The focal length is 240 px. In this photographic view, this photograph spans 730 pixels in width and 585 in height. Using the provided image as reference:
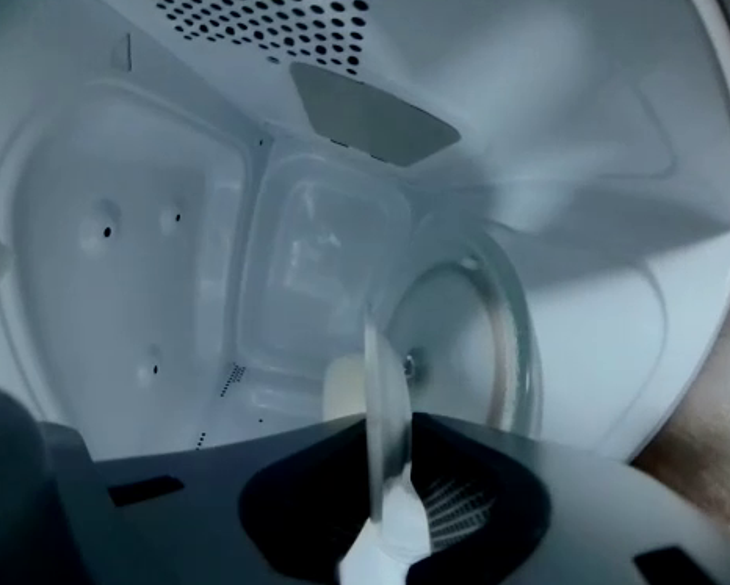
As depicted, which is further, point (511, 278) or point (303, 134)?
point (303, 134)

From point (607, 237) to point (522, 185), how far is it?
4.9 cm

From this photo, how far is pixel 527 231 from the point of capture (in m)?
0.098

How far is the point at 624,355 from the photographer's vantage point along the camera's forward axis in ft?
0.145

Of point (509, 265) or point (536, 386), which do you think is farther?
point (509, 265)

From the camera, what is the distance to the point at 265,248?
0.871 feet

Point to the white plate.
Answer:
(384, 399)

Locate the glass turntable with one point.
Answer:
(491, 316)

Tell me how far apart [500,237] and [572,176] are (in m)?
0.058

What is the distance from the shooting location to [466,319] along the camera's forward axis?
5.18 inches

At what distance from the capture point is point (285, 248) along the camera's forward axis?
270 millimetres

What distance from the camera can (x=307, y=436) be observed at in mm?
76

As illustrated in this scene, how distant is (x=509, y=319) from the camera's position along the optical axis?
0.321 feet

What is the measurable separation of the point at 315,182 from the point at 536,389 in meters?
0.262

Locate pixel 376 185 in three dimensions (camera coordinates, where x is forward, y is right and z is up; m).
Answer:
(0.246, 0.010, 0.116)

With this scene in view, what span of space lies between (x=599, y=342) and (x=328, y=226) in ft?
0.848

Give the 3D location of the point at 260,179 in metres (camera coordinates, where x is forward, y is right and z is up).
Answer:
(0.229, -0.109, 0.115)

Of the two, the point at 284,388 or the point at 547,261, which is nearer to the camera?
the point at 547,261

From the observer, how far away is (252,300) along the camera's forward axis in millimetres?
284
